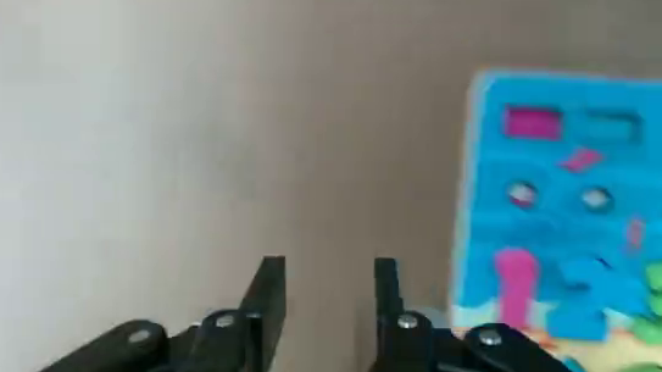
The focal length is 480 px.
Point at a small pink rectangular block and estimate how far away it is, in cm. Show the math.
Location: (526, 122)
Endpoints: (505, 120), (561, 125)
Span in pixels = sqrt((561 - 505)^2 + (125 - 120)^2) = 56 px
True span ≈ 2.3 cm
Distance from the camera = focal length * true span / span in pixels = 480 * 2.3 / 56 = 19.7 cm
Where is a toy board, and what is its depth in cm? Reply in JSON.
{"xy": [601, 216], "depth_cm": 20.5}
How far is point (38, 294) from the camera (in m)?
0.25
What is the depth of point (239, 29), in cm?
20.9
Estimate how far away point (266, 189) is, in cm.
22.3
